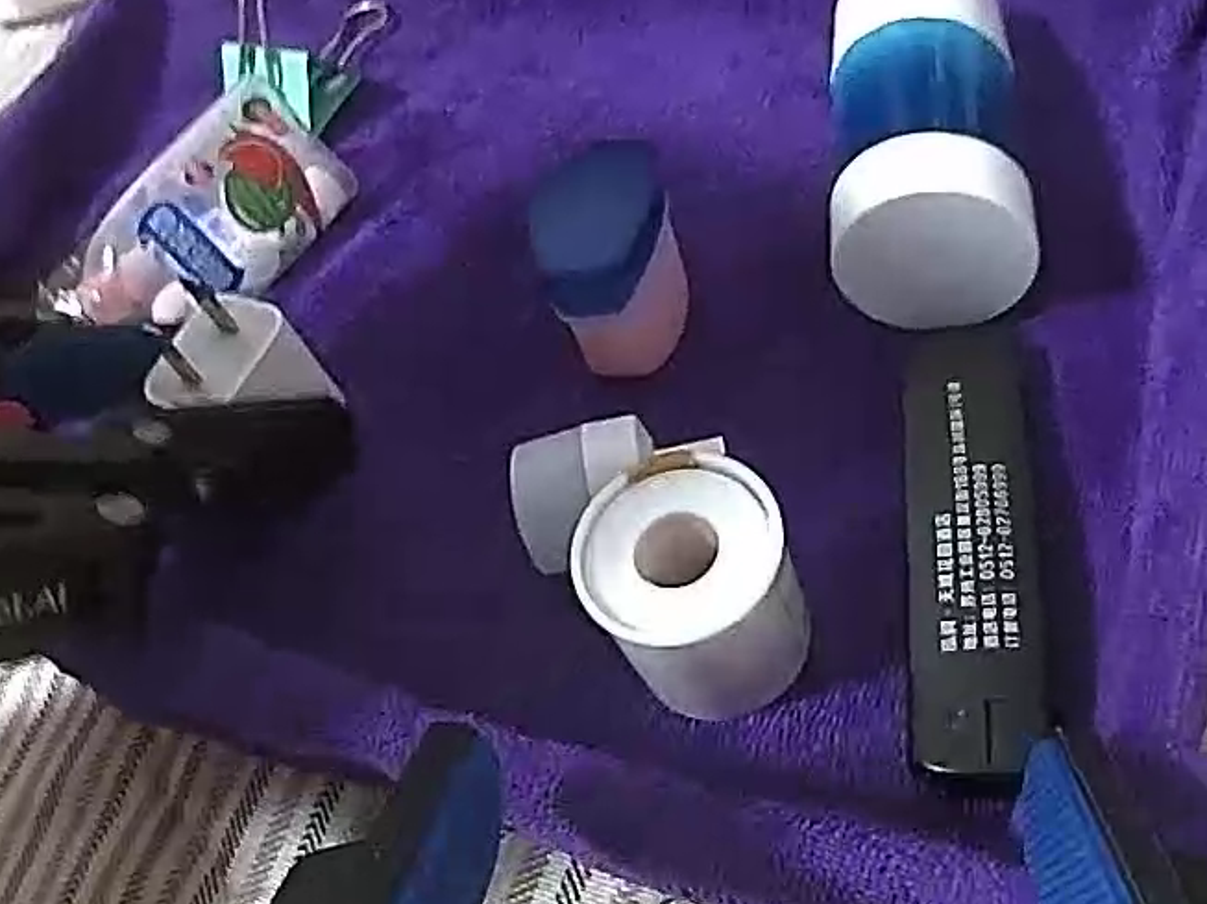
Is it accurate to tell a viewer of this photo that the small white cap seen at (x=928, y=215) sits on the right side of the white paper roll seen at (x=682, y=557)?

Yes.

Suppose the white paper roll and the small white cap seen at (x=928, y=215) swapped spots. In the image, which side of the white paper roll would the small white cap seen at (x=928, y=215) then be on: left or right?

Left.

